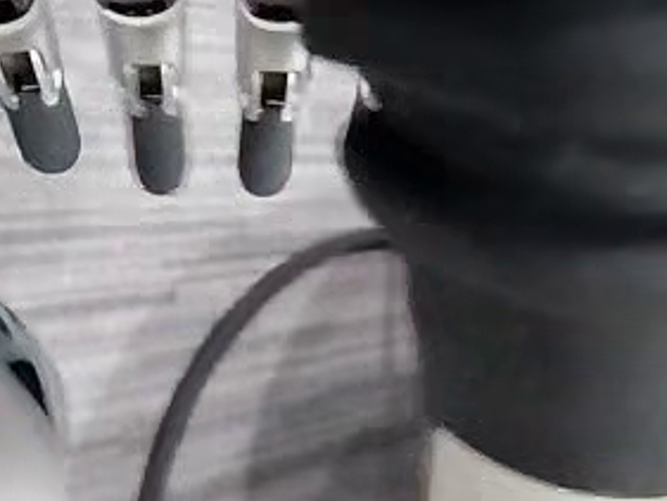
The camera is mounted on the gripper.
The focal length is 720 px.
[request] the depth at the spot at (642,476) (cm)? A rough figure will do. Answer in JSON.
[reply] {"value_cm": 8}
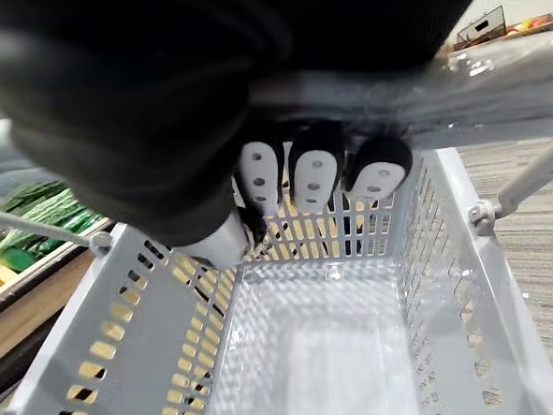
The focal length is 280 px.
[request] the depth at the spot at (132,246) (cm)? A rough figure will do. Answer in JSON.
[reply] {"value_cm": 22}
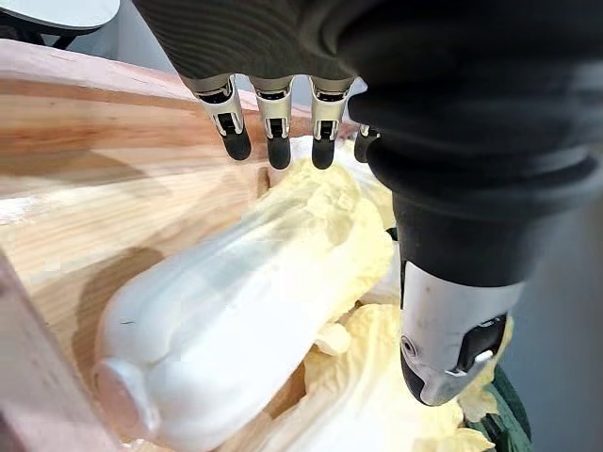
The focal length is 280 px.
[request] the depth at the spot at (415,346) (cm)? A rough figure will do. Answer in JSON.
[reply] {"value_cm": 9}
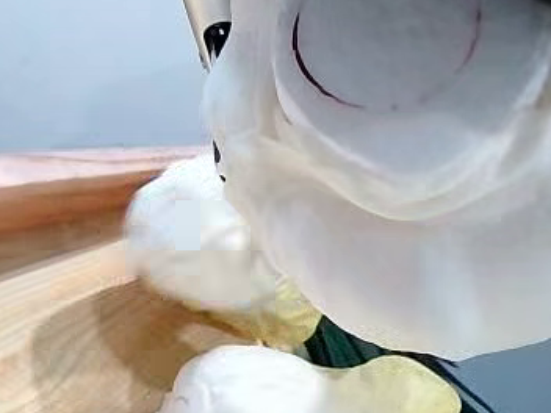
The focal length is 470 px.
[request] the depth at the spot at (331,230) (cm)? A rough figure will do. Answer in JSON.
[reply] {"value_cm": 8}
